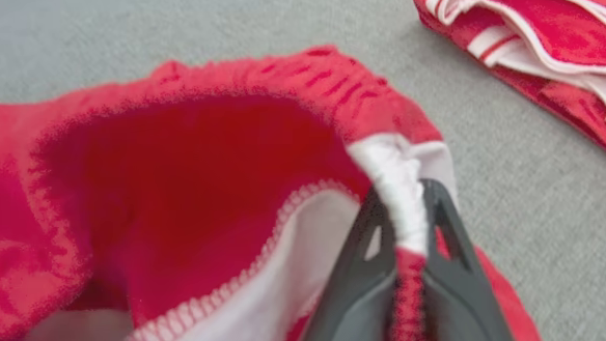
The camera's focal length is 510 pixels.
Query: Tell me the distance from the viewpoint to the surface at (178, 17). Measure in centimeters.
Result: about 29.3 cm
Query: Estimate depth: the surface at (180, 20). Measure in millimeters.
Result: about 290 mm
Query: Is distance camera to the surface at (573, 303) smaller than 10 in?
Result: yep
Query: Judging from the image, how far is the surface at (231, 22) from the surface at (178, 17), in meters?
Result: about 0.030 m
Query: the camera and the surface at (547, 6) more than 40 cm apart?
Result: nope
